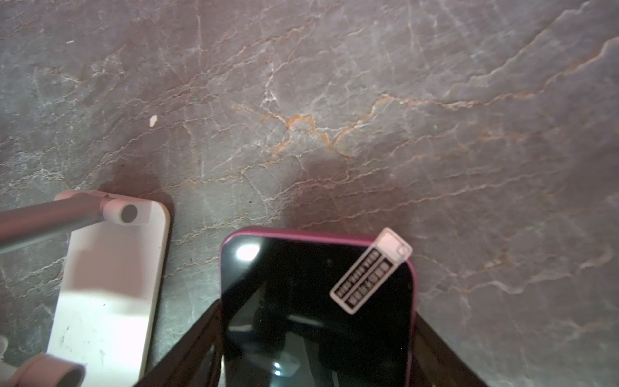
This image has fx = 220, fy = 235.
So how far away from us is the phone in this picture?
~75 mm
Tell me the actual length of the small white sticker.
~30 mm
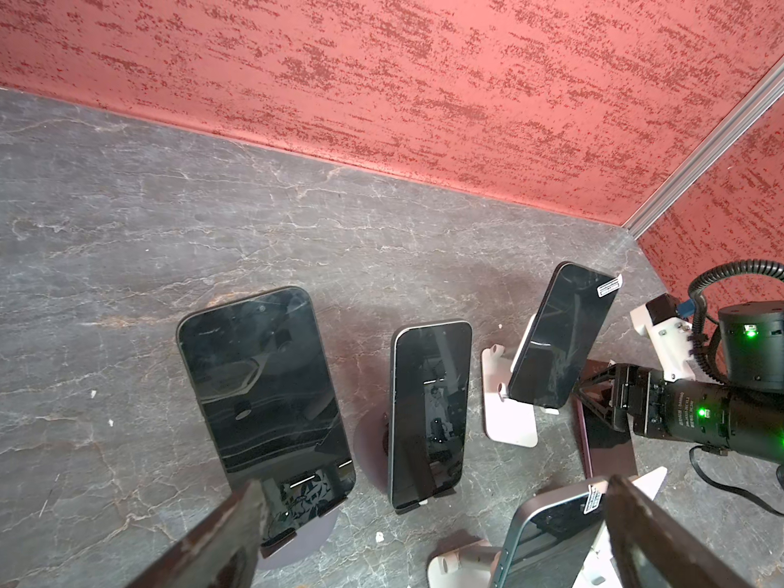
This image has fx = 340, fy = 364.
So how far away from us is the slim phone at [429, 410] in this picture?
~274 mm
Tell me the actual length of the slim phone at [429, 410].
~150 mm
